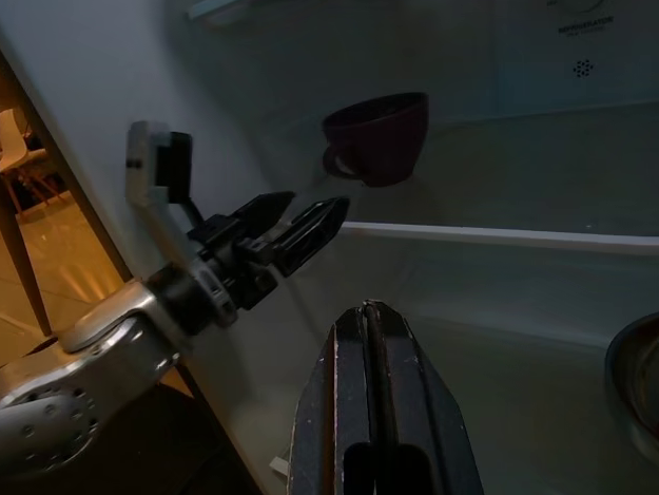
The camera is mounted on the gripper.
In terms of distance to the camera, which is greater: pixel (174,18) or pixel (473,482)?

Farther: pixel (174,18)

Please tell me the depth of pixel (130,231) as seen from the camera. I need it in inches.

12.1 inches or so.

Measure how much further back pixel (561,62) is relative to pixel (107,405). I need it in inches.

7.7 inches farther.

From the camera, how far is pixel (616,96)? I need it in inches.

Looks like 17.1 inches.

